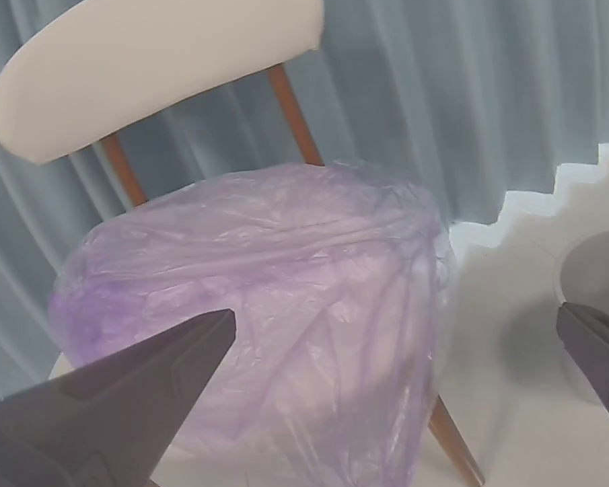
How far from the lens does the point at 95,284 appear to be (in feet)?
1.143

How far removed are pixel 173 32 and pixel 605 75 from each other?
44.67 inches

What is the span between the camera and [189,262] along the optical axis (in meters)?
0.344

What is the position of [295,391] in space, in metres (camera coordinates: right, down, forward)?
(-0.008, 0.093, 0.223)

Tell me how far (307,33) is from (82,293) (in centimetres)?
38.8

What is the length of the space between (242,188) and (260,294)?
0.456ft

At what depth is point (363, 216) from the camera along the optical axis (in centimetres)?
32.9

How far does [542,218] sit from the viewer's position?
820mm

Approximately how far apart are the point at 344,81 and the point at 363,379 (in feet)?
2.017

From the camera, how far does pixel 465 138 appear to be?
72.2cm

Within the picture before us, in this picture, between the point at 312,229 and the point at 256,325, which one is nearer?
the point at 256,325

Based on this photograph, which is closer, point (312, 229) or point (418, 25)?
point (312, 229)

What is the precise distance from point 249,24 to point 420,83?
46.5 cm

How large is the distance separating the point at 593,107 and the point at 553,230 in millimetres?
386

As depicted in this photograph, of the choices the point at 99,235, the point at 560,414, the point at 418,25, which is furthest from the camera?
the point at 418,25

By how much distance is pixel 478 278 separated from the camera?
0.789 meters

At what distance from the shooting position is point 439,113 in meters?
0.720

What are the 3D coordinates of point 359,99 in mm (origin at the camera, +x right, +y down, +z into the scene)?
(108, -293, 673)

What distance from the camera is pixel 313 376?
0.745 feet

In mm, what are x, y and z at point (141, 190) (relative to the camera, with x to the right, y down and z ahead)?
(-284, -78, 596)

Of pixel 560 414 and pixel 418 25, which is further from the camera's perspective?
pixel 418 25

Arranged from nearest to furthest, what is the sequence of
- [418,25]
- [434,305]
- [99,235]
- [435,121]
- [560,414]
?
[434,305], [99,235], [560,414], [418,25], [435,121]

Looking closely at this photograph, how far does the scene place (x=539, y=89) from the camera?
65.4cm
